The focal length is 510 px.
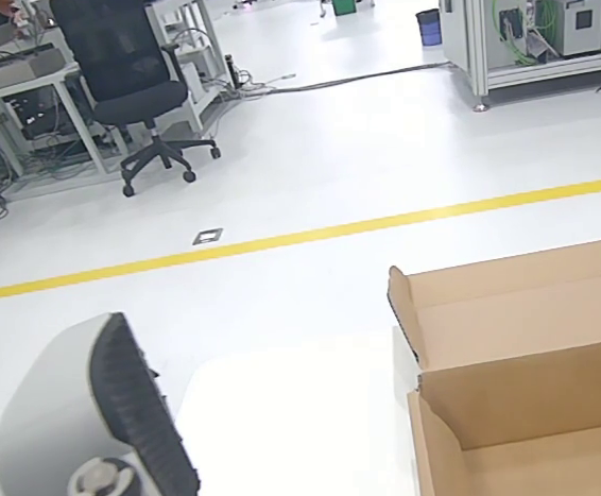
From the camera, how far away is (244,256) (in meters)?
2.293

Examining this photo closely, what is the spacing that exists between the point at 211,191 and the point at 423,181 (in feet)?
3.938

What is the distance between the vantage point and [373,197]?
8.073 feet

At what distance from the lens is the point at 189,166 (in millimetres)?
3511

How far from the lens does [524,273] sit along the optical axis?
1.740ft

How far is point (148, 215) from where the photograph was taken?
9.835 ft

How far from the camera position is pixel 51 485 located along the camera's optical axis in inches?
3.33

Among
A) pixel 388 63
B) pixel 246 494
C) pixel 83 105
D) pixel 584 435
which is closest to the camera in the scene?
pixel 584 435

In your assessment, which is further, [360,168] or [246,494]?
[360,168]

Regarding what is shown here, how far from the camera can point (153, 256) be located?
2.548 meters

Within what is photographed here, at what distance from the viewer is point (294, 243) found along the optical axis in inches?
89.73

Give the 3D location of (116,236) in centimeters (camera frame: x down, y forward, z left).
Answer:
(-5.2, 286.7, 95.3)

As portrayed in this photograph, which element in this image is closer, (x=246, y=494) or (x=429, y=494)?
(x=429, y=494)

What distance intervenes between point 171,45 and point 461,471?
141.59 inches

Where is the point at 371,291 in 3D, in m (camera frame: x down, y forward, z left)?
(0.153, 1.842, -0.253)

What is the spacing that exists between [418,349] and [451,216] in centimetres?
187.8

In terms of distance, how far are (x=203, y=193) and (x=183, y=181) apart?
0.337 meters

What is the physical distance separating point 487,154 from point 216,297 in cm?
149.9

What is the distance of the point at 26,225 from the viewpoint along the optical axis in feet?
11.033

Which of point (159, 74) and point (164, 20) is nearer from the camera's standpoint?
point (159, 74)

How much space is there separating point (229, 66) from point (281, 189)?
199.8 cm

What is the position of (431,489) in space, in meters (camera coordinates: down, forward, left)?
(0.123, 0.241, -0.066)

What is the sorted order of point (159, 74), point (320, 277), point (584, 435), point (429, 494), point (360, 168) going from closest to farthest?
point (429, 494) → point (584, 435) → point (320, 277) → point (360, 168) → point (159, 74)
